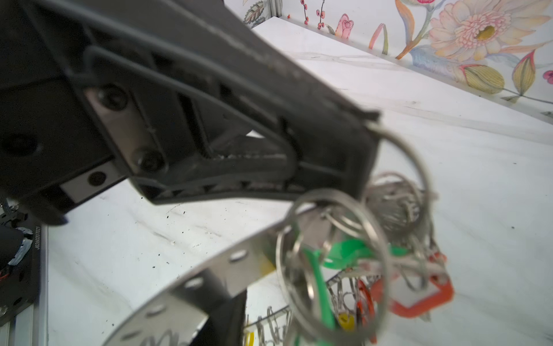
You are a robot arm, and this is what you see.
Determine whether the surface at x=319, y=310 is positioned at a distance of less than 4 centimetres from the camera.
No
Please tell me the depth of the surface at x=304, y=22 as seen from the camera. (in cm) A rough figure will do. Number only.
61
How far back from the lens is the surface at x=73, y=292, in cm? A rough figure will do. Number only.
27
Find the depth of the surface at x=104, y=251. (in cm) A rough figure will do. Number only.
29
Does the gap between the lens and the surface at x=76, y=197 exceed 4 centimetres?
Yes
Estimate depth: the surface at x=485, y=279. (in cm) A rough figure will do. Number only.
20
